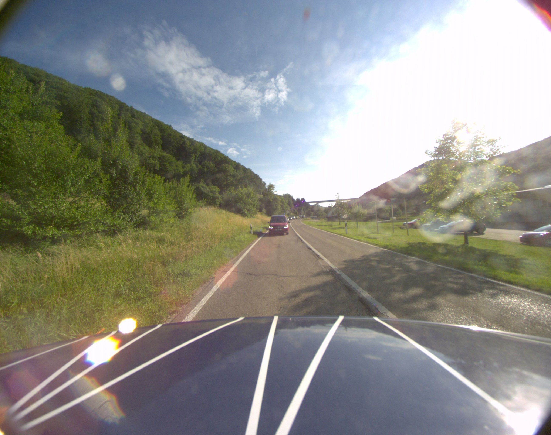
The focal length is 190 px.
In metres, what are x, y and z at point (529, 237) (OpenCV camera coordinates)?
(18.26, 1.31, 13.98)

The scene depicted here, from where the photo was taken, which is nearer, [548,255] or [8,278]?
[8,278]

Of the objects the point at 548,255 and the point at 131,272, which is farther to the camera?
the point at 548,255

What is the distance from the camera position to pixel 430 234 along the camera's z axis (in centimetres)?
2181

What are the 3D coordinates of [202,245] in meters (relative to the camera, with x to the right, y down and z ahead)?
(-3.53, 1.24, 9.16)

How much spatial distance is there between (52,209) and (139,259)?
3.10 m

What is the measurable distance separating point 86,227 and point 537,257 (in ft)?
61.0

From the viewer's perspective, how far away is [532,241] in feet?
45.3

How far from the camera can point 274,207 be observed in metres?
77.0

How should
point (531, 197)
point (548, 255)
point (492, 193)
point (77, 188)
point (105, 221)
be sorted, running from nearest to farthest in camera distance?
1. point (77, 188)
2. point (105, 221)
3. point (548, 255)
4. point (492, 193)
5. point (531, 197)

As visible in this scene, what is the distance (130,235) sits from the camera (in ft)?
30.8

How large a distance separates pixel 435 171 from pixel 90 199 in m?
17.4

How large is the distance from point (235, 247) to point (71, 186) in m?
6.47

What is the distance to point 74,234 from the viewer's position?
6426 mm

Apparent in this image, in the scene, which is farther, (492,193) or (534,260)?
(492,193)

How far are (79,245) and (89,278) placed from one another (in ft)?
10.9

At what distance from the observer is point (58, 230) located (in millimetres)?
6267

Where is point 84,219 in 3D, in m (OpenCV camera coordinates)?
(-6.26, 0.00, 6.32)

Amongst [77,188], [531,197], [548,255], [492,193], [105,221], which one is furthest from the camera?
[531,197]

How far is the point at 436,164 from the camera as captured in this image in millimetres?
12370

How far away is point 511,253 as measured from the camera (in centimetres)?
987

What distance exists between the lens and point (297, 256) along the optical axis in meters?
8.04

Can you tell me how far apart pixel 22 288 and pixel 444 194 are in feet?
55.8
